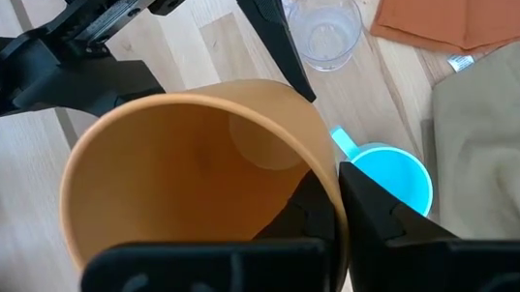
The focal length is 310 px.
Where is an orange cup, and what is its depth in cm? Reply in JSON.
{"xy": [191, 162], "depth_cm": 13.5}
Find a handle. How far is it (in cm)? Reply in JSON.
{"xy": [346, 145], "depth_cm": 37.4}
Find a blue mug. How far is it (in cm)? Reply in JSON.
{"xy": [391, 165], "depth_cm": 31.5}
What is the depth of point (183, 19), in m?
0.41
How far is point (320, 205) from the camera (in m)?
0.07
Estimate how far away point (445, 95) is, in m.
0.37
